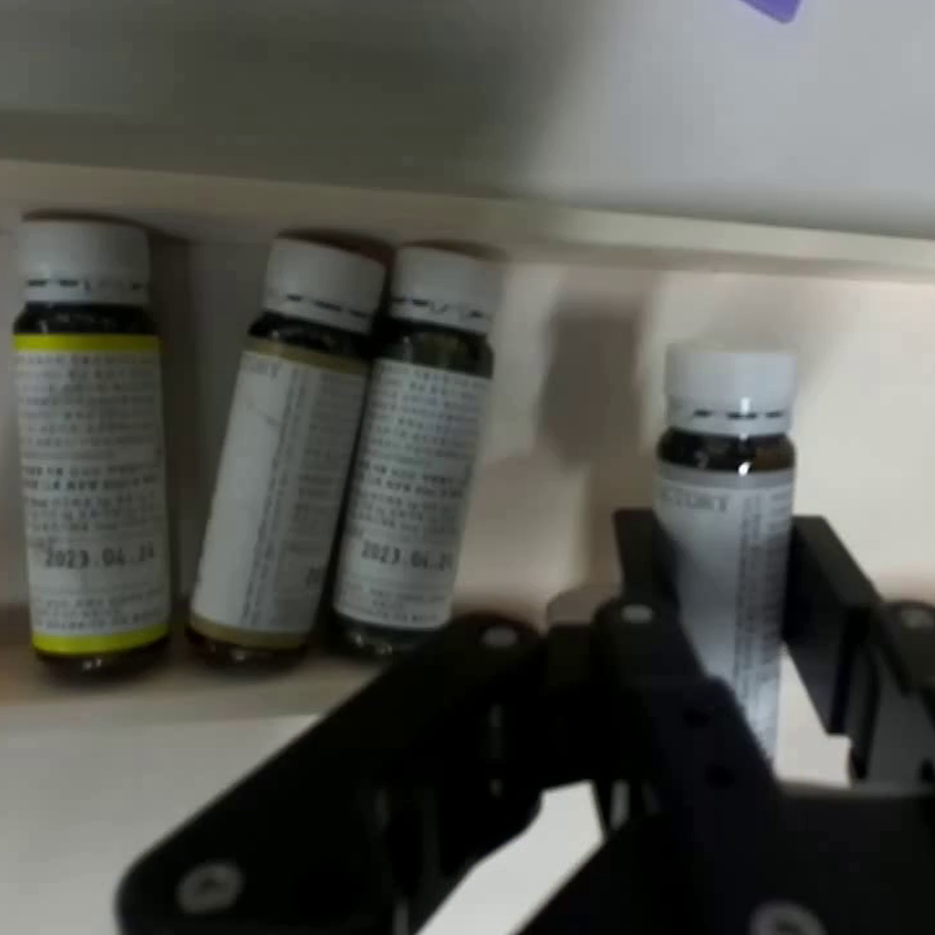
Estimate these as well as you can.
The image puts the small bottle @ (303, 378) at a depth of 17.3 cm.
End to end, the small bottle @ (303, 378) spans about 7.9 cm.
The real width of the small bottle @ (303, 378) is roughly 2.3 cm.
